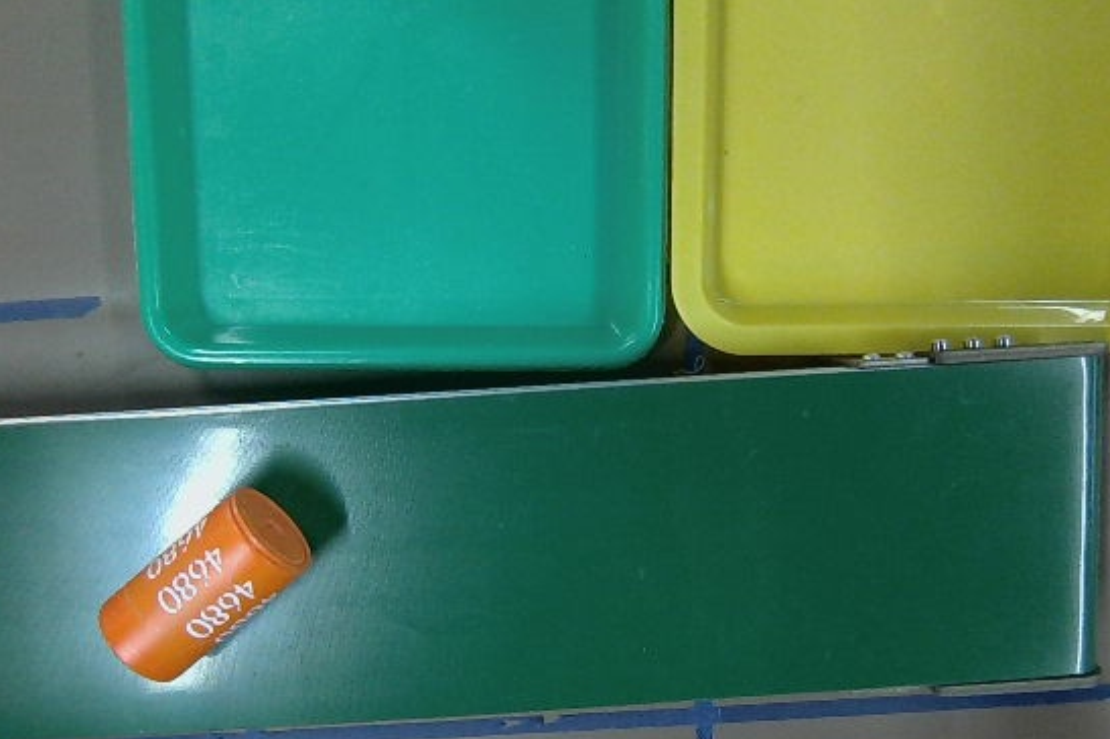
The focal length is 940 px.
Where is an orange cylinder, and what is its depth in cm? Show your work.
Location: (244, 553)
Opposite edges: (121, 656), (287, 517)
Size in the image = √((287 - 121)² + (656 - 517)²) = 217 px
True size ≈ 9.4 cm
Distance = focal length · true size / size in the image = 940 · 9.4 / 217 = 40.7 cm
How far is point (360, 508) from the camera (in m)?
0.426
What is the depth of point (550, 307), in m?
0.476
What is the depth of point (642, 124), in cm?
44.6
